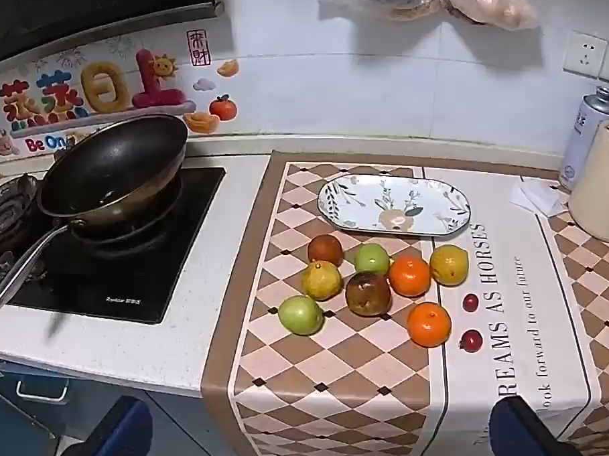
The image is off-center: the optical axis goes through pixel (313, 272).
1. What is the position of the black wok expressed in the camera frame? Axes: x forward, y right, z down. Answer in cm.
(75.6, -45.3, -19.5)
